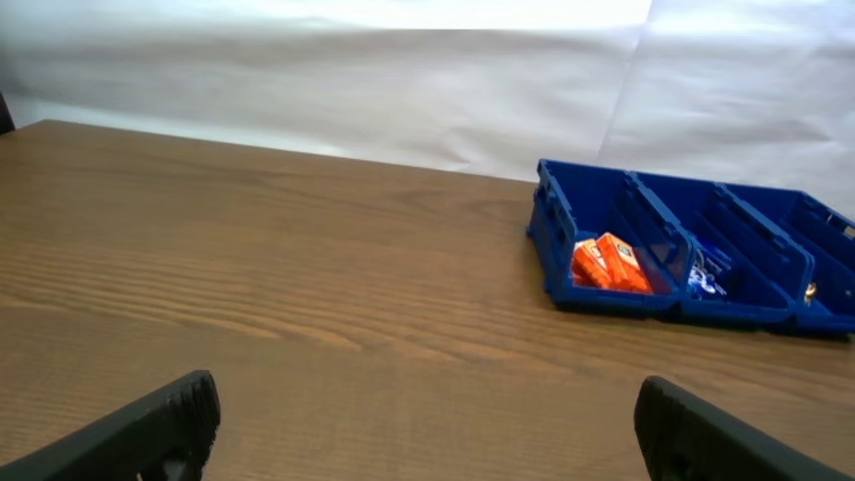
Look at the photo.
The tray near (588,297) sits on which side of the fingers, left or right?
Right, no doubt.
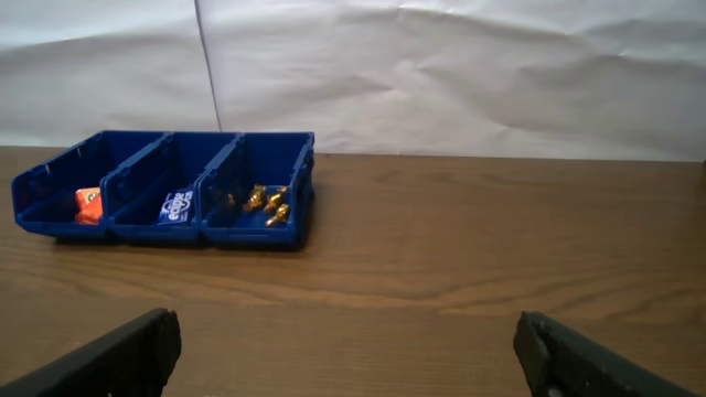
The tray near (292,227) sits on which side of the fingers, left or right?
Left, no doubt.
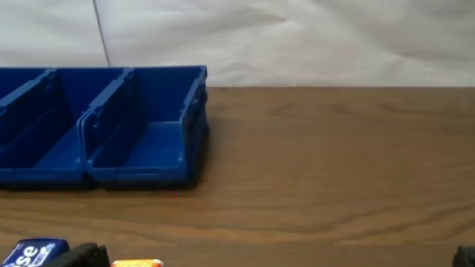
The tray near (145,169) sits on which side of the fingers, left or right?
Left, no doubt.
